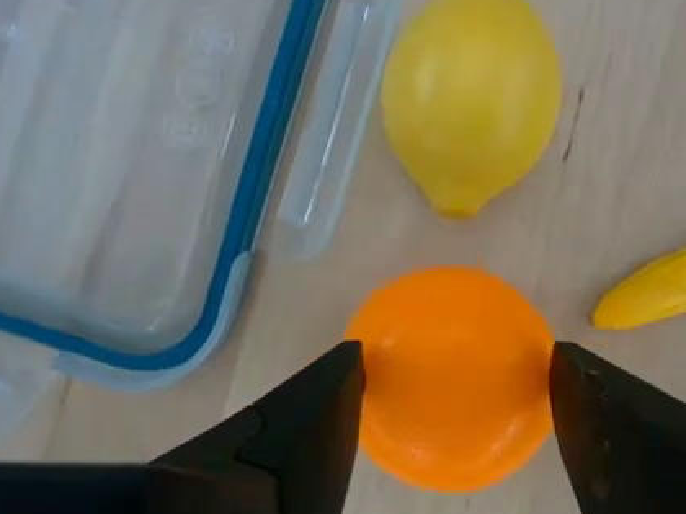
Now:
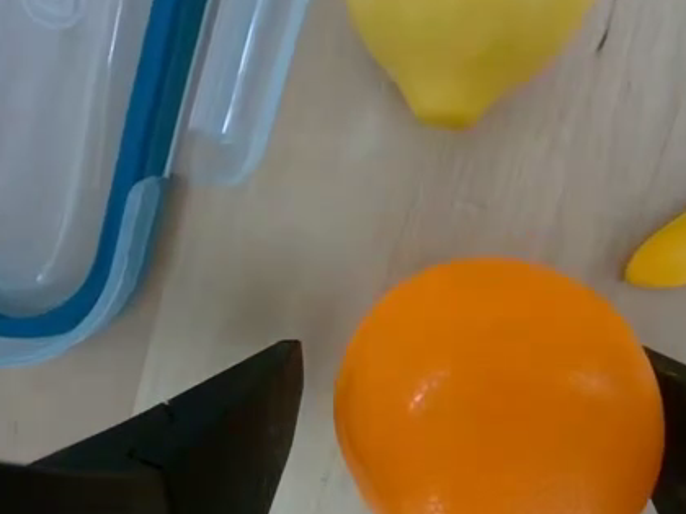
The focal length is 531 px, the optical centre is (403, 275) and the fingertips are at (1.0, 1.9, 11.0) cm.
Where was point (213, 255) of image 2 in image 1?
[285, 313]
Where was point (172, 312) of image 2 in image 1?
[250, 355]
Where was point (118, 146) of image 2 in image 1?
[224, 229]
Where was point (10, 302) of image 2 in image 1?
[134, 344]
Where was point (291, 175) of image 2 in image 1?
[347, 253]
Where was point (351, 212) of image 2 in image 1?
[389, 280]
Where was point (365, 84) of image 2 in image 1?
[399, 189]
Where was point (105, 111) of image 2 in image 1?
[214, 207]
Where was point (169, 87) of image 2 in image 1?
[259, 191]
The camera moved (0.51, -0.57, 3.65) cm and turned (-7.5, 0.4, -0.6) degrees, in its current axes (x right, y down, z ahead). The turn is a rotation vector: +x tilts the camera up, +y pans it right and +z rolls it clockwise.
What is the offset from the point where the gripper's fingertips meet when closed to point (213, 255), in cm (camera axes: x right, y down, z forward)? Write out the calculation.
Match in image 1: (285, 313)
Lens distortion: small
Without the rotation = (285, 313) rotated by (7.5, -0.4, 0.6) degrees = (281, 242)
Disparity in x = 281 − 213 = 68 px
Pixels from centre = 281 − 403 = -122 px
Depth = (focal length × move right − pixels from centre × move ahead) / disparity = (531 × 0.51 − (-122) × 3.65) / 68 = (270.81 − (-445.3)) / 68 = 716.11 / 68 = 10.5 cm
Right of the camera = (x − centre x) × depth / focal length = (213 − 403) × 10.5 / 531 = -3.8 cm
Down from the camera = (y − centre y) × depth / focal length = (255 − 275) × 10.5 / 531 = -0.4 cm
From the fingertips = (right, down, depth) − fingertips = (-3.8, -0.4, 10.5) − (1.0, 1.9, 11.0) = (-4.8, -2.3, -0.5) cm
If I closed now, would that point be between the fingertips? no
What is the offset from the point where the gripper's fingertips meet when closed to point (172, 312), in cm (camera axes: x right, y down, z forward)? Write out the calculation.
Match in image 1: (250, 355)
Lens distortion: small
Without the rotation = (250, 355) rotated by (7.5, -0.4, 0.6) degrees = (247, 283)
Disparity in x = 247 − 172 = 75 px
Pixels from centre = 247 − 403 = -156 px
Depth = (focal length × move right − pixels from centre × move ahead) / disparity = (531 × 0.51 − (-156) × 3.65) / 75 = (270.81 − (-569.4)) / 75 = 840.21 / 75 = 11.2 cm
Right of the camera = (x − centre x) × depth / focal length = (172 − 403) × 11.2 / 531 = -4.9 cm
Down from the camera = (y − centre y) × depth / focal length = (312 − 275) × 11.2 / 531 = 0.8 cm
From the fingertips = (right, down, depth) − fingertips = (-4.9, 0.8, 11.2) − (1.0, 1.9, 11.0) = (-5.9, -1.1, 0.2) cm
If I closed now, would that point be between the fingertips? no
